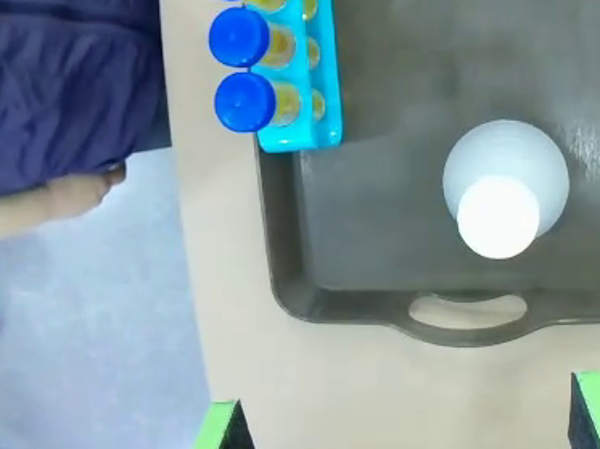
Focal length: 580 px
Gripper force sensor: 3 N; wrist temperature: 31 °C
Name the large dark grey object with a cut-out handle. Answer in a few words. A tray
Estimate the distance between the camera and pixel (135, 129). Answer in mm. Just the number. 585
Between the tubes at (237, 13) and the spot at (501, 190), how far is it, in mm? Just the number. 173
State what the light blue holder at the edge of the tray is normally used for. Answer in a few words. Holding tubes upright
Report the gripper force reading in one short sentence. The gripper force sensor reads 3 N.
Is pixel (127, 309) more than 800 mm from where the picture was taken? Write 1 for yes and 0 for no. 1
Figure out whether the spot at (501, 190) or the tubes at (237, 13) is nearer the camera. spot at (501, 190)
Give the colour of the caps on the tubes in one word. Blue
